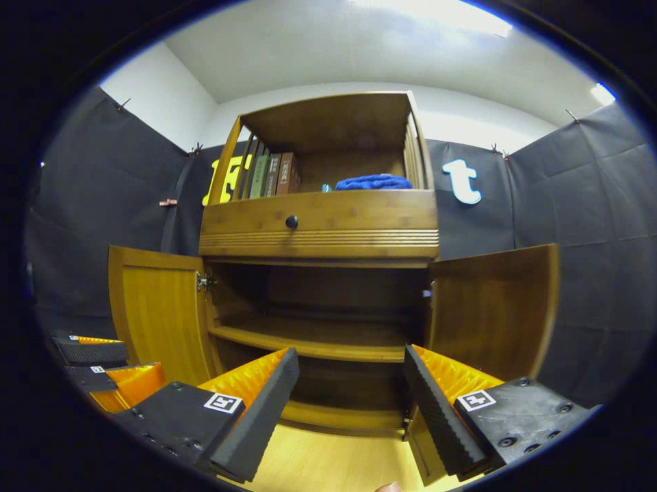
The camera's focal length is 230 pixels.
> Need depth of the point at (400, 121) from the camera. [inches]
approximately 23.6 inches
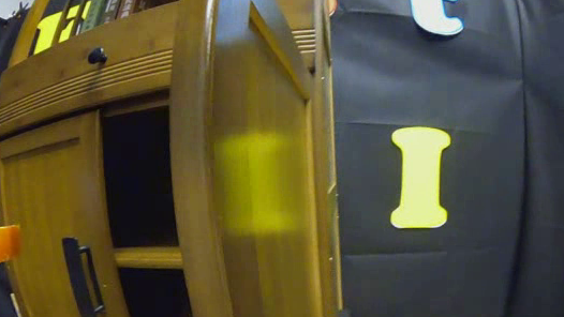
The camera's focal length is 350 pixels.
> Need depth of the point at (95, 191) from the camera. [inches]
approximately 16.0 inches
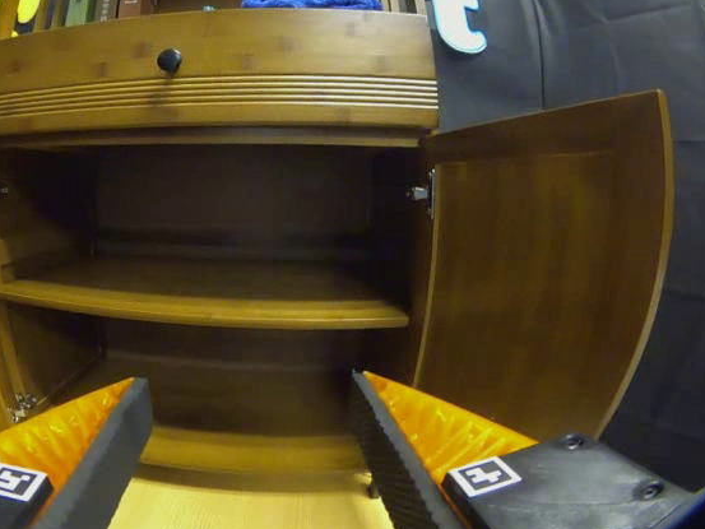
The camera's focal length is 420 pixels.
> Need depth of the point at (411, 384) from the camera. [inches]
approximately 18.4 inches
